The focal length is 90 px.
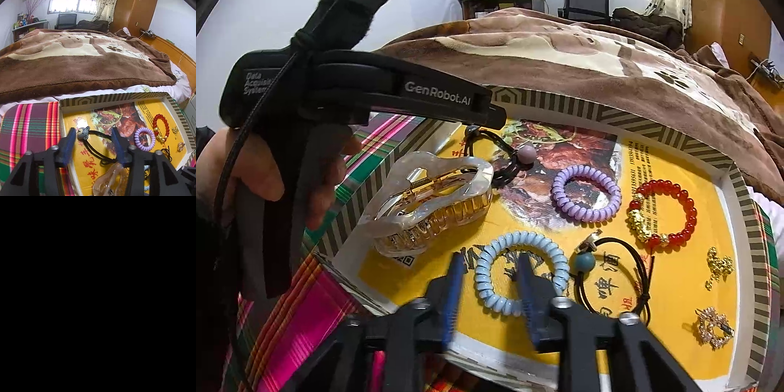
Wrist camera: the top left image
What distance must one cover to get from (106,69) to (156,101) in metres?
0.247

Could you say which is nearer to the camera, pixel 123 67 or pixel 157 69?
pixel 123 67

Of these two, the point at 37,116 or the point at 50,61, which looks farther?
the point at 50,61

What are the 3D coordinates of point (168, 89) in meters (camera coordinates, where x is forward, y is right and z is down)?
(0.481, 0.462, -0.064)

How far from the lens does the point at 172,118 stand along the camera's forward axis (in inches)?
8.77

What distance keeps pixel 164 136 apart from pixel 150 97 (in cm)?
11.6

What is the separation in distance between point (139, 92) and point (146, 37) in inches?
77.22

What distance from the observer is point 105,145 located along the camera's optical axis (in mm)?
139

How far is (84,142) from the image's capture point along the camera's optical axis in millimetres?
136

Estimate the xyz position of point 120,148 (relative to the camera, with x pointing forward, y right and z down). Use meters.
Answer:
(0.078, 0.022, 0.048)

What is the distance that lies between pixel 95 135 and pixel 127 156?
8.8 centimetres

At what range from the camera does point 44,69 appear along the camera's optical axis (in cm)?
30.3

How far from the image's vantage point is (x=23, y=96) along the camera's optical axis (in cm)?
20.0

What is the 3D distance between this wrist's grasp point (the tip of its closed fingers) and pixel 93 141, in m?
0.029

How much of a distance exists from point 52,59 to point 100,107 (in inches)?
13.45

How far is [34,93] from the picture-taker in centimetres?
21.9

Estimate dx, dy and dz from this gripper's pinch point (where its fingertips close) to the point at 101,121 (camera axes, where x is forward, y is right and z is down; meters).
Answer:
(0.042, 0.011, -0.001)

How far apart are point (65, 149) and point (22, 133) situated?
115mm

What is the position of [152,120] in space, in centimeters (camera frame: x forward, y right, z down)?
(19.7, 13.5, 5.3)

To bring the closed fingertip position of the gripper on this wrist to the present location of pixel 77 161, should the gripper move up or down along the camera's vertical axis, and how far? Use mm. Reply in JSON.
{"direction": "down", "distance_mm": 49}

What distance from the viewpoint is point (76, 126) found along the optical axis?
0.501ft

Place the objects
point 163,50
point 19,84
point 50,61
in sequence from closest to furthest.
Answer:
point 19,84, point 50,61, point 163,50

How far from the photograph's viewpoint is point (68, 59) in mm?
394

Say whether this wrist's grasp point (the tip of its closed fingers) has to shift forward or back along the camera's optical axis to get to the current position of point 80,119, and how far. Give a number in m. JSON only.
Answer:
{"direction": "forward", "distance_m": 0.037}

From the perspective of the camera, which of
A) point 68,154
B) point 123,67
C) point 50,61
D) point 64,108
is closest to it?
point 68,154

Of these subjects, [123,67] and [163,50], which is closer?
[123,67]

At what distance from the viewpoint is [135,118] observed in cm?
19.1
